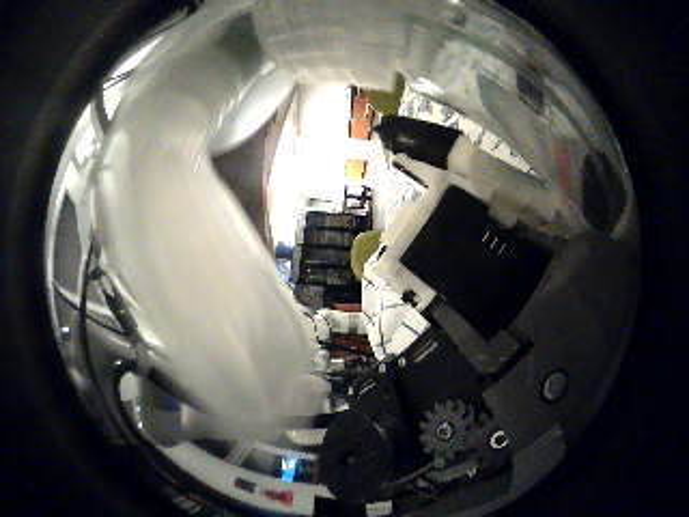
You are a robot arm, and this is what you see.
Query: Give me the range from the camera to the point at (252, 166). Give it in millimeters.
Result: approx. 2077 mm
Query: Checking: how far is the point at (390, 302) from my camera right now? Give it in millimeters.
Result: approx. 248 mm
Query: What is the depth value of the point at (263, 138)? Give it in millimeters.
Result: approx. 2110 mm
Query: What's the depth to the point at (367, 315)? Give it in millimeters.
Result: approx. 310 mm
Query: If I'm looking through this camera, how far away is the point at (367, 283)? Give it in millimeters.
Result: approx. 345 mm
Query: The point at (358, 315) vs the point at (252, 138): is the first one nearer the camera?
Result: yes
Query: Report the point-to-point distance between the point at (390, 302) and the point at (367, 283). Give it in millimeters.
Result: approx. 101 mm
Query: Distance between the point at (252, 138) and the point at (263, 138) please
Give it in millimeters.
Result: approx. 304 mm
